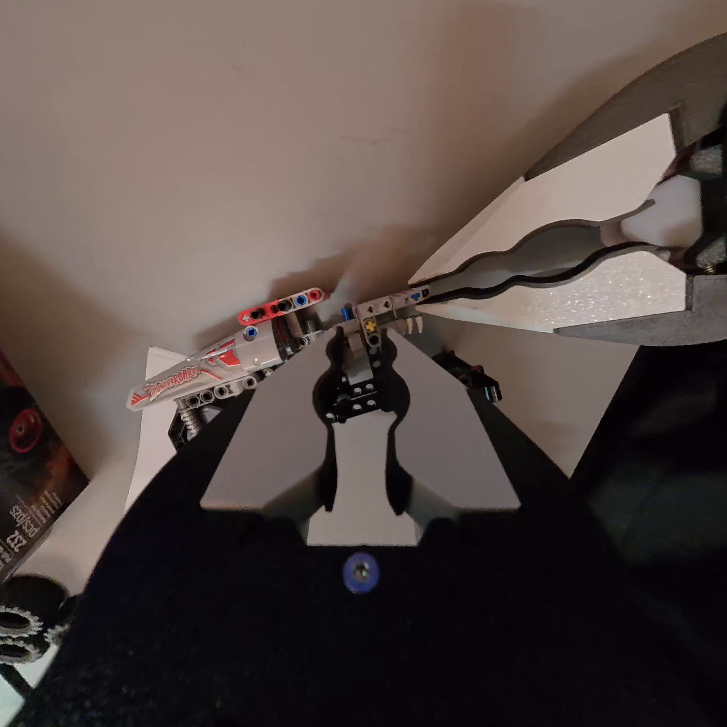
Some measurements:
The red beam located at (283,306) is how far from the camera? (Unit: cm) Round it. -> 16 centimetres
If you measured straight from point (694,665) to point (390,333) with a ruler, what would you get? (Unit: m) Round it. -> 0.35 metres
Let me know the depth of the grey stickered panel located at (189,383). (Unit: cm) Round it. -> 16 centimetres
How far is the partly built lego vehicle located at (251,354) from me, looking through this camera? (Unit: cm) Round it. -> 16 centimetres
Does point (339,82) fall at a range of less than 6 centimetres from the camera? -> no
